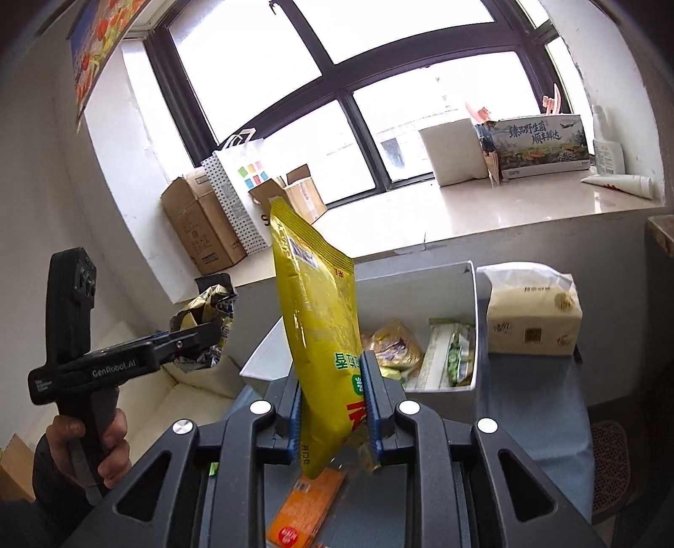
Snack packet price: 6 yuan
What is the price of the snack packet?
The snack packet costs 6 yuan.
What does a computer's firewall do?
Filters network traffic
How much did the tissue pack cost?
The photo can't tell us what the tissue pack cost.
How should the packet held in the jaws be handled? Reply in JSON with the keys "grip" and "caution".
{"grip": "gentle, from both sides", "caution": "avoid squeezing hard, as the packet could burst or its contents could be crushed"}
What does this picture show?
Gripper jaws hold up a packet over a table with a white box of packaged goods, while a hand at the left holds another gripper near a large window.
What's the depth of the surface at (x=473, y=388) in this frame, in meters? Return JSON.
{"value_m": 0.170}
